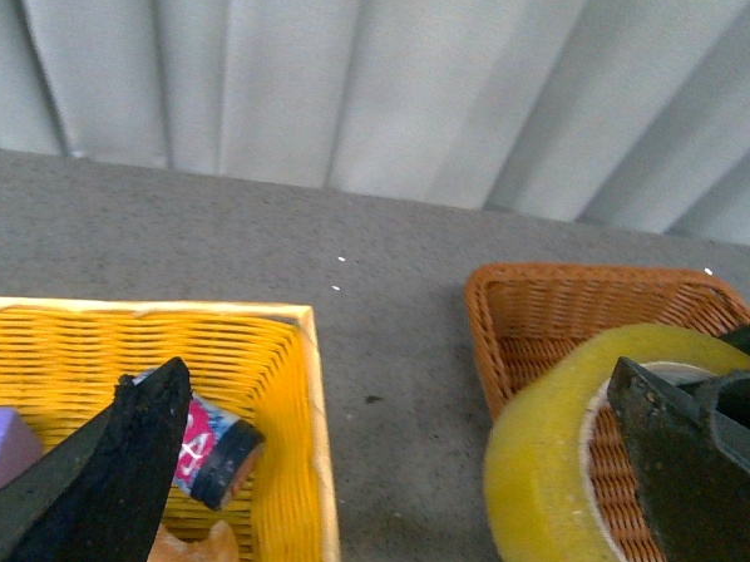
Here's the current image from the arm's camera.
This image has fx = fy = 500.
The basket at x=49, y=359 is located 27.6 cm from the end effector's fingertips.
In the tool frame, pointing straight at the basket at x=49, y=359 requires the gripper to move down.
